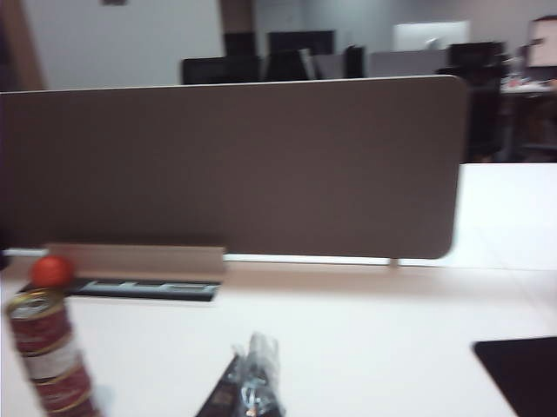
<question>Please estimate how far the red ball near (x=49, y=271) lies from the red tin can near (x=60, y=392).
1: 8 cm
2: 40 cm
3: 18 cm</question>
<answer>2</answer>
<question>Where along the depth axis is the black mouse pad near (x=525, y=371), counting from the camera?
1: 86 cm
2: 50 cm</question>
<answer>2</answer>
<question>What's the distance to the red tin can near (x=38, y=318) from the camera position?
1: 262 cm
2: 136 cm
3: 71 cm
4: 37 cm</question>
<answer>4</answer>
